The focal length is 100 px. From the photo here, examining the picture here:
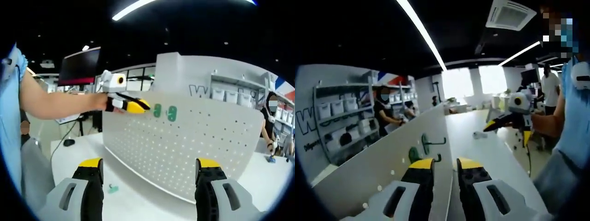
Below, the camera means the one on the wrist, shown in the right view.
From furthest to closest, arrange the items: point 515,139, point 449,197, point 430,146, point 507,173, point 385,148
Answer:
point 515,139
point 507,173
point 449,197
point 430,146
point 385,148

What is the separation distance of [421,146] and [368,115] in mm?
2509

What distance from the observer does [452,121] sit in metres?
1.473

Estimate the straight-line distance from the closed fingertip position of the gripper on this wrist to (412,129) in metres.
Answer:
0.057

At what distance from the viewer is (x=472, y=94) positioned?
5.029m

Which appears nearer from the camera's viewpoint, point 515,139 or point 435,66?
point 515,139

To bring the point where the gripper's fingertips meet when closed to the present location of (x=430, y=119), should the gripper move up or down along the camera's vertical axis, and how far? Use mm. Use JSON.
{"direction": "up", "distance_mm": 36}

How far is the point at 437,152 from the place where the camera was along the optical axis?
9.97 inches

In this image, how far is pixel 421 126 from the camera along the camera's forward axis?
0.180 metres

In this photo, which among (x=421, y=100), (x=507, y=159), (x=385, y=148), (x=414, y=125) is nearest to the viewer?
(x=385, y=148)

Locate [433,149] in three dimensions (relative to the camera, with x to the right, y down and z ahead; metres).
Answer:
(-0.025, 0.089, 0.225)

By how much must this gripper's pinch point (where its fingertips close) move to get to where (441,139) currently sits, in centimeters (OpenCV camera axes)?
(-0.6, 3.5, 18.8)

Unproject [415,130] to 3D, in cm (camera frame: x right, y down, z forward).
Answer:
(-4.7, 2.9, 15.2)

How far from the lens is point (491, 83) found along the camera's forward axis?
4790 millimetres

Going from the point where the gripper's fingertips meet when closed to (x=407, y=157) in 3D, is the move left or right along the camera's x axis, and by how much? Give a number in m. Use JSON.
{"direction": "left", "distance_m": 0.047}

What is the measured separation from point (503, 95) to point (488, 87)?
1.052 m

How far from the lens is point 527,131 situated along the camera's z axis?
18.1 cm

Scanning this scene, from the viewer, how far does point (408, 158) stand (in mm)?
119

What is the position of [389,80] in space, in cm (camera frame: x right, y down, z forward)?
(-214.5, -129.3, 330.1)

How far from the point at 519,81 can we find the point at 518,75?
1.082 feet

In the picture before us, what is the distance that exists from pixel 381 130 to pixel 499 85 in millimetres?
5634

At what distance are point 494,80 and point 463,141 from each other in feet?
16.949

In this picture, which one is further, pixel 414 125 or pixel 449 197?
pixel 449 197

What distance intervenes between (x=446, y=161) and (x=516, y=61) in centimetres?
678.0

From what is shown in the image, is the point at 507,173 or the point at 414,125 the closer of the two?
the point at 414,125

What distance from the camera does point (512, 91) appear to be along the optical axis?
4.636m

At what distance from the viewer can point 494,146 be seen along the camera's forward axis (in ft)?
2.015
